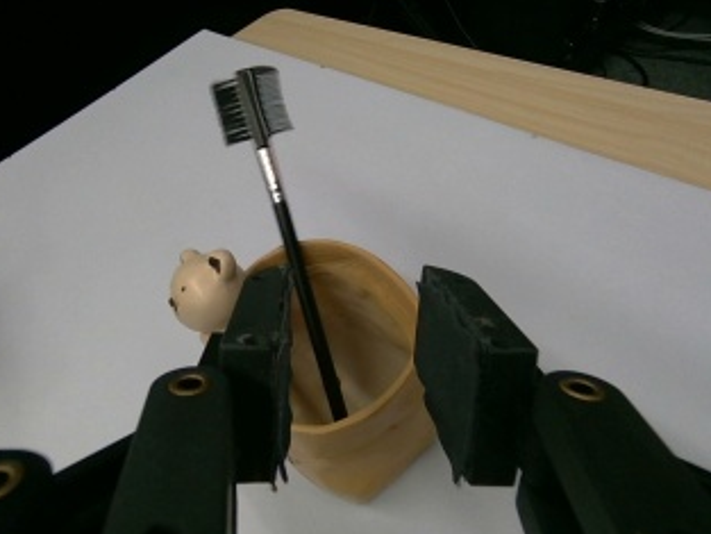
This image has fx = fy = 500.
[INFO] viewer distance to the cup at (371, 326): 0.204 metres.
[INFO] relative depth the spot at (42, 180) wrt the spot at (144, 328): 0.134 metres.
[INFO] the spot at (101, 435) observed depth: 0.241 metres.
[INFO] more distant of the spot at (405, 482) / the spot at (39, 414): The spot at (39, 414).
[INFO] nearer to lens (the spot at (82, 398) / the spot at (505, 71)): The spot at (82, 398).
